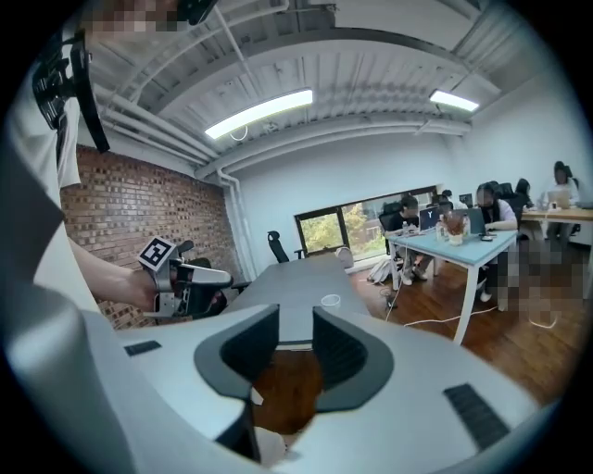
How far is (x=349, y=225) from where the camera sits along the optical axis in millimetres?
2821

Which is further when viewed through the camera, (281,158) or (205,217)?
(281,158)

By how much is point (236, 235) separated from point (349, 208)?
2.47m

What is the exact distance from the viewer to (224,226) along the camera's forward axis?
2.69m

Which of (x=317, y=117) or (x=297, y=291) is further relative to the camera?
(x=317, y=117)

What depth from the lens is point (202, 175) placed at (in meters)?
2.03

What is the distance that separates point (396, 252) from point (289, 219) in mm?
1924

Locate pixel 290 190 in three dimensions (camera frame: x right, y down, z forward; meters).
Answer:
(-0.106, -0.897, 2.693)

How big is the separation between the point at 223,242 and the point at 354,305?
258.8cm

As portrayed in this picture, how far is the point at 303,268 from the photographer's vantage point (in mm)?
1298

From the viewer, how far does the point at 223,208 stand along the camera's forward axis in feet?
9.07

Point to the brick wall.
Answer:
(130, 222)

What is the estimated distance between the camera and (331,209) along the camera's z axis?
2818 mm

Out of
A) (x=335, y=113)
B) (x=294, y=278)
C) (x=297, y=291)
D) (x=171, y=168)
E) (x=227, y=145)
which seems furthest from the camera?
(x=227, y=145)

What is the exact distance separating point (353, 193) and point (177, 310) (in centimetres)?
294.5

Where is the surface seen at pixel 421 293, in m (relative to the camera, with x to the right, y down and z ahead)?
(1.562, 0.731, 1.323)

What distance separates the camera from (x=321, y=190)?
2649 mm

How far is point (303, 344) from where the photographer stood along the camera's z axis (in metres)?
0.45
